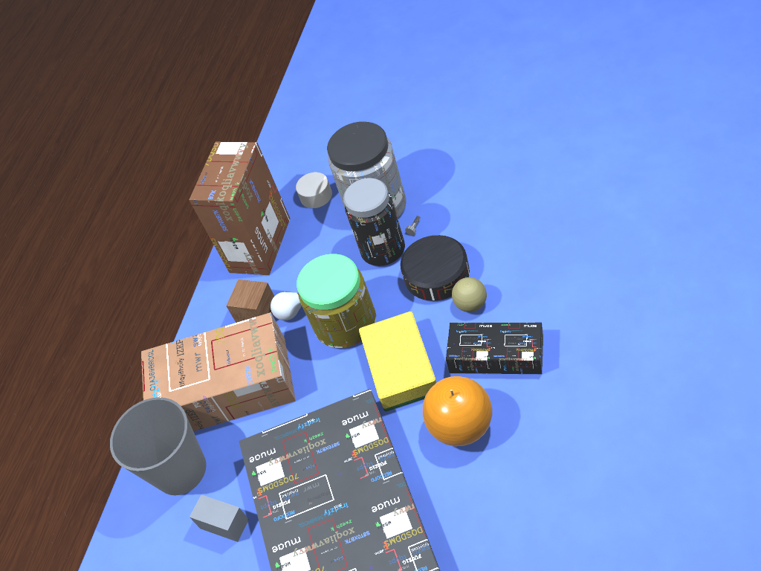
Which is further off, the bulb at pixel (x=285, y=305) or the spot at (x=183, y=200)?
Checking the bulb at pixel (x=285, y=305) against the spot at (x=183, y=200), the farther from the camera turns out to be the spot at (x=183, y=200).
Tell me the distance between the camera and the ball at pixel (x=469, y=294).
The distance from the camera to the ball at pixel (x=469, y=294) is 1.078 metres.
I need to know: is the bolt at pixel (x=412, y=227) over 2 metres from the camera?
No.
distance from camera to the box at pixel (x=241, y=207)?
The distance between the lens and the box at pixel (x=241, y=207) is 1.120 metres.
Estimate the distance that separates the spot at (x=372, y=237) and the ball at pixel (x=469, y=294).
The ball at pixel (x=469, y=294) lies at a distance from the spot at (x=372, y=237) of about 0.147 metres.
